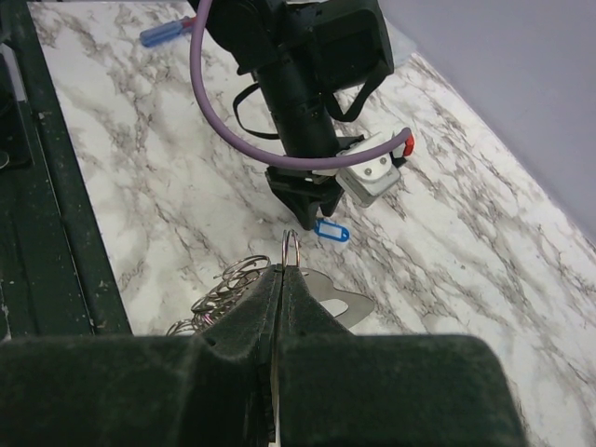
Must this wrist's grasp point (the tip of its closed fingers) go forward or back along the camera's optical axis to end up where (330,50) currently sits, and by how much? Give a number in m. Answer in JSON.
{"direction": "forward", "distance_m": 0.158}

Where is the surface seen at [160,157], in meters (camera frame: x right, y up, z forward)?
(-0.182, 0.088, 0.471)

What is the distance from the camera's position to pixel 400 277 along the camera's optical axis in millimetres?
473

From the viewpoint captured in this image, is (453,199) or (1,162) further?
(453,199)

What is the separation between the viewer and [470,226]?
1.830ft

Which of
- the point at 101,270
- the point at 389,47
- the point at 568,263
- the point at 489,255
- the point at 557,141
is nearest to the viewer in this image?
the point at 389,47

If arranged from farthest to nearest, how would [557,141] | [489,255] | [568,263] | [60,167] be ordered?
[557,141], [568,263], [489,255], [60,167]

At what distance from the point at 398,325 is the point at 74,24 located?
2.123ft

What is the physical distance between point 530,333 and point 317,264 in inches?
11.95

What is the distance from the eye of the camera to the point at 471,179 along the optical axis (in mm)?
620

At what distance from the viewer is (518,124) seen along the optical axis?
685mm

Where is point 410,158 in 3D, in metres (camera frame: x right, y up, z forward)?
(0.182, 0.112, 0.605)

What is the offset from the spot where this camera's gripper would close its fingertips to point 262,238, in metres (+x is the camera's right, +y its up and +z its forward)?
(-0.041, 0.004, 0.299)

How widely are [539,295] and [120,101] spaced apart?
2.155ft

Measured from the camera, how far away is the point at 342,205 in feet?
1.675

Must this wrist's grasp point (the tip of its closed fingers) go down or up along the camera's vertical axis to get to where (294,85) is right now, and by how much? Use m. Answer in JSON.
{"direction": "up", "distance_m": 0.148}

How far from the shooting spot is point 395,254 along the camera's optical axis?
48.9 centimetres

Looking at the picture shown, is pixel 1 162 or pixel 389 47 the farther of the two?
pixel 1 162

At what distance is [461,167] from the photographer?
63.0cm

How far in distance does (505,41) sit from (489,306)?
1.623ft

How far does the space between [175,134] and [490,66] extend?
0.601m

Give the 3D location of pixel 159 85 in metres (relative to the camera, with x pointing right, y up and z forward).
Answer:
(-0.210, 0.210, 0.539)

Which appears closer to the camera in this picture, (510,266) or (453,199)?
(510,266)

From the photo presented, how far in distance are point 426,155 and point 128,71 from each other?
0.488 m

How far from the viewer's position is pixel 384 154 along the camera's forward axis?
289 millimetres

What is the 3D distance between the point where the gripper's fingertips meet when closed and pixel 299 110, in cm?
23.2

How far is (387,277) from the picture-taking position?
18.41 inches
